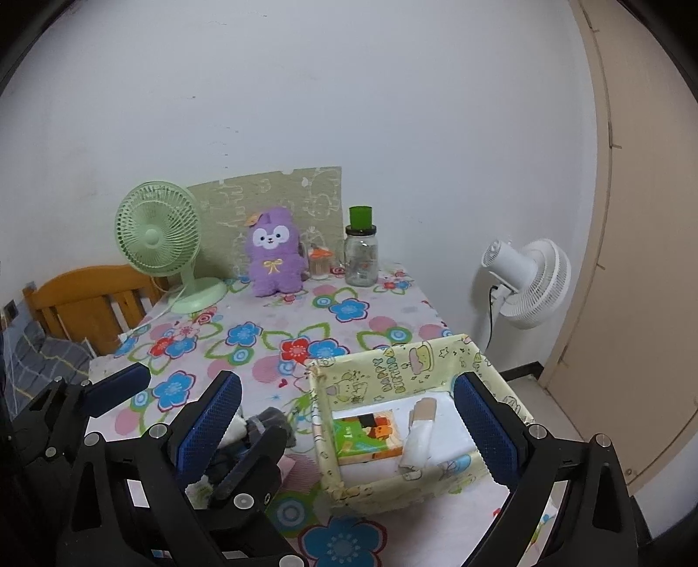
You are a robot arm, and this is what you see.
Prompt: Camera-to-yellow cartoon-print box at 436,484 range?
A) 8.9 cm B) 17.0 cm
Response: B

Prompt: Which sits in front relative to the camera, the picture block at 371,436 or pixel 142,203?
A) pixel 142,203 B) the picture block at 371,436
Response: B

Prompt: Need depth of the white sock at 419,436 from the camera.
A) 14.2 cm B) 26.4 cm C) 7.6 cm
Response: B

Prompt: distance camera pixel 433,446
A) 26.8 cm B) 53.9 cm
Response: A

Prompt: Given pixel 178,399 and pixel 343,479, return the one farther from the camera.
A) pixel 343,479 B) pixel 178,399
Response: B

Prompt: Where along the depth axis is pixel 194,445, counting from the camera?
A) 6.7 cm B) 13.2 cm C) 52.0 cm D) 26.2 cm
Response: A

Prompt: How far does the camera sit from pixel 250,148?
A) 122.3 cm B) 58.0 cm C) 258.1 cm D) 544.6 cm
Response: B

